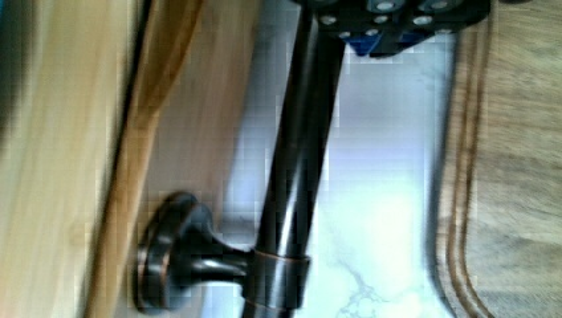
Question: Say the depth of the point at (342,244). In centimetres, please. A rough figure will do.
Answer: Its depth is about 23 cm.

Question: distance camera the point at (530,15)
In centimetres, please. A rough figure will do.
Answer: It's roughly 23 cm from the lens.

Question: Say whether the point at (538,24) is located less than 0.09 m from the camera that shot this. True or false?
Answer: False

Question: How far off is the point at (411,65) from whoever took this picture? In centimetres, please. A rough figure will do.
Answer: Somewhere near 24 cm.

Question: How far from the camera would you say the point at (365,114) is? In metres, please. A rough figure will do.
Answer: Looks like 0.24 m.

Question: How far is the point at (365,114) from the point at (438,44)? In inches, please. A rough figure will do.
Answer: Around 2 in, point to point.

